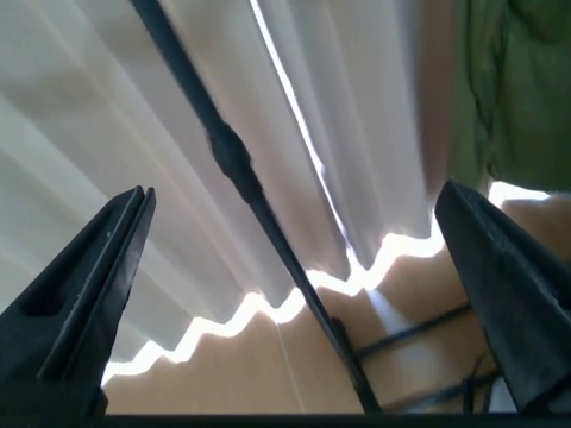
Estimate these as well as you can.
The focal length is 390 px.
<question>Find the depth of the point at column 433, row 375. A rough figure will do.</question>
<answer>about 37 inches</answer>
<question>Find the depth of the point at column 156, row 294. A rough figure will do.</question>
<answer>about 36 inches</answer>
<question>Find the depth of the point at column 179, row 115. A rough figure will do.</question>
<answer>about 24 inches</answer>
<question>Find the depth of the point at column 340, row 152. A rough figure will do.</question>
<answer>about 29 inches</answer>
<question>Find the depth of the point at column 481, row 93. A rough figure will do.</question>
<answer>about 21 inches</answer>
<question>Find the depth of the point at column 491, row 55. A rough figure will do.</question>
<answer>about 19 inches</answer>
